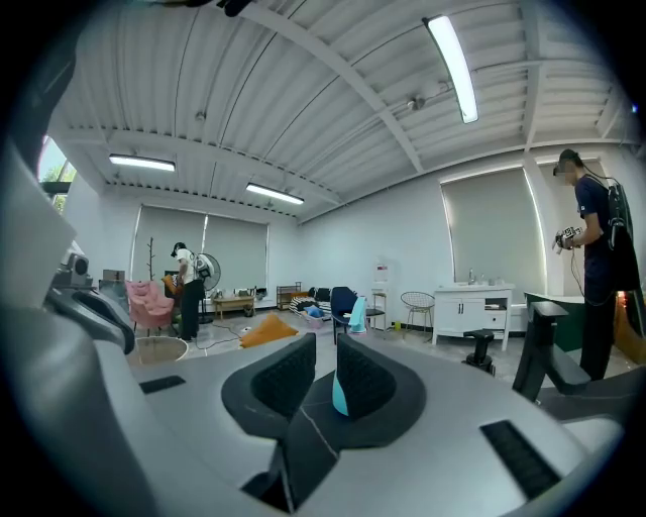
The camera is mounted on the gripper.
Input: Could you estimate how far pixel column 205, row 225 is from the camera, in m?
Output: ~3.312 m.
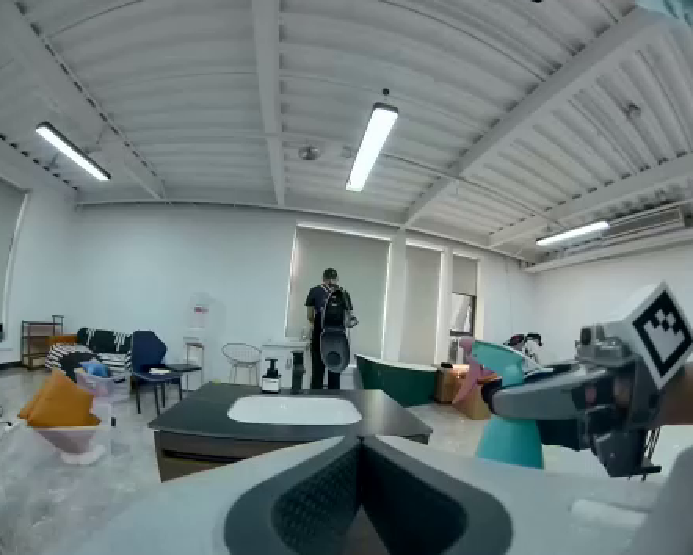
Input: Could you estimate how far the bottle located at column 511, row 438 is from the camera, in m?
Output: ~0.153 m.
